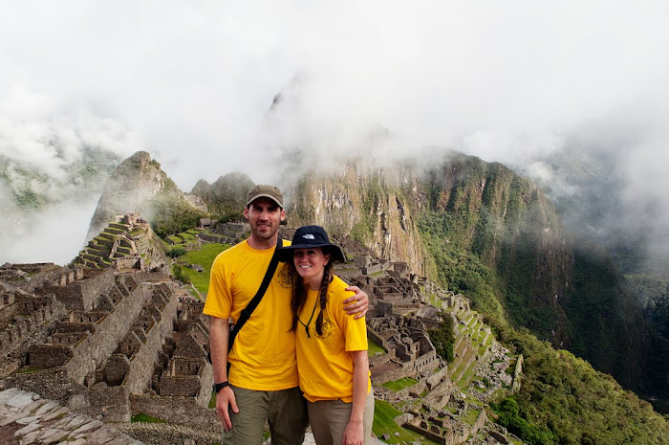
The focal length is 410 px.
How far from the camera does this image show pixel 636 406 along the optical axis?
52062 millimetres

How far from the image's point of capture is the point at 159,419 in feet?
40.4

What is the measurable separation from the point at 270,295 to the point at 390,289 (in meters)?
35.1

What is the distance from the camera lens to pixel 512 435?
2783 centimetres

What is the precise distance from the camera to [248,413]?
457 cm

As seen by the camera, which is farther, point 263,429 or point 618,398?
point 618,398

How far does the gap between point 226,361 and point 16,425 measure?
14.2ft

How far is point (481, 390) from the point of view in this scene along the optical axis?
104 feet

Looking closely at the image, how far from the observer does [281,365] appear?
15.1ft

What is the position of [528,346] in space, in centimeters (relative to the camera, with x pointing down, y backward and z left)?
(1531, -5016, -2384)

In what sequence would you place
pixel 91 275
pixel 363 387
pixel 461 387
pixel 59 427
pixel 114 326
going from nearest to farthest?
pixel 363 387 < pixel 59 427 < pixel 114 326 < pixel 91 275 < pixel 461 387

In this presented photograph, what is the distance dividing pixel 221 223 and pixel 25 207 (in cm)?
4073

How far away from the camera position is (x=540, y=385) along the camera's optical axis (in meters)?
40.4

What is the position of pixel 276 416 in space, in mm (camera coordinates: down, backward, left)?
(2262, -4746, 674)

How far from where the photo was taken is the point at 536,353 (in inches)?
1892

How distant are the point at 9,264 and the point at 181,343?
17.5 metres

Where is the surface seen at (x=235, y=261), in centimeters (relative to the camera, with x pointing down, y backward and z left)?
(45, -464, 113)

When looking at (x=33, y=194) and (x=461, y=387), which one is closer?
(x=461, y=387)

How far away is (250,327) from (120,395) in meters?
9.65

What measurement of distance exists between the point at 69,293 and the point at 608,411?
2107 inches

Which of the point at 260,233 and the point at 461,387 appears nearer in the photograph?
the point at 260,233

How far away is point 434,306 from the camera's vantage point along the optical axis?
43.1 metres

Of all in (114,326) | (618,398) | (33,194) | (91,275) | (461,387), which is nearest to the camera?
(114,326)
